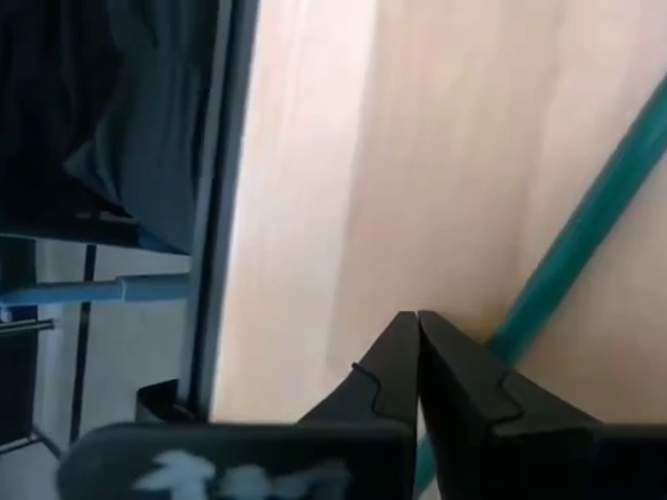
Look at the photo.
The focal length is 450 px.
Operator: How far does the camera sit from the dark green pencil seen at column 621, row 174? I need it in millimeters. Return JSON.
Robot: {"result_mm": 75}
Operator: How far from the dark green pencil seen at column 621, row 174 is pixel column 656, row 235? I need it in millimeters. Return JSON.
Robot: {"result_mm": 12}
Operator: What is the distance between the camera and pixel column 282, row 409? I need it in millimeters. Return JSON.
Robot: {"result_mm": 127}
